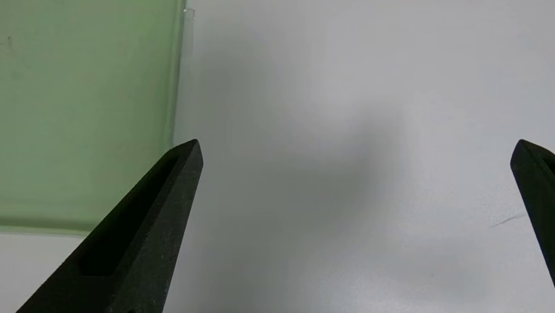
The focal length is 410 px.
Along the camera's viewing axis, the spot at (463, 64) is 238 mm out.
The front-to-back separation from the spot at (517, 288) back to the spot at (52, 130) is 45 mm.
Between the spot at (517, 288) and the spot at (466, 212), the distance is 51 mm.
